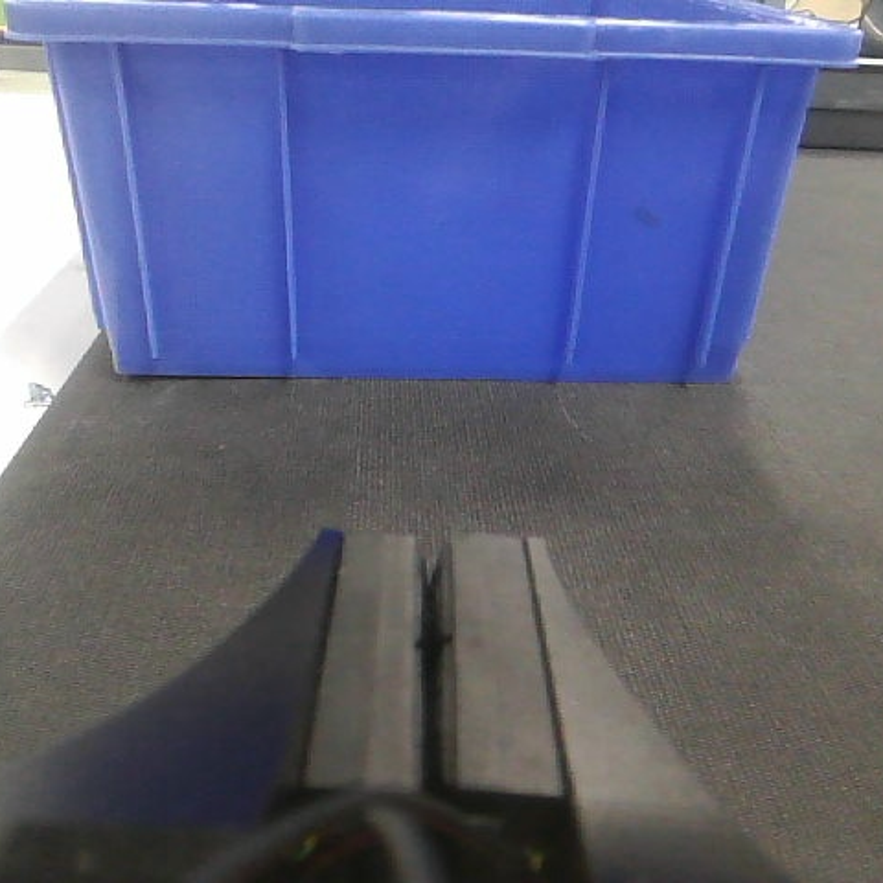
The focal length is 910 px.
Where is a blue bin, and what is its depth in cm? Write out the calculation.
Location: (372, 188)
Endpoints: (76, 190), (782, 190)
Size in pixels = 782 - 76 = 706 px
True size ≈ 31.3 cm
Distance from the camera = focal length · true size / size in pixels = 910 · 31.3 / 706 = 40.3 cm
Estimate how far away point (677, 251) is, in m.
0.424
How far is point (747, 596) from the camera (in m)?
0.316
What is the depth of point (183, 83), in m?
0.368
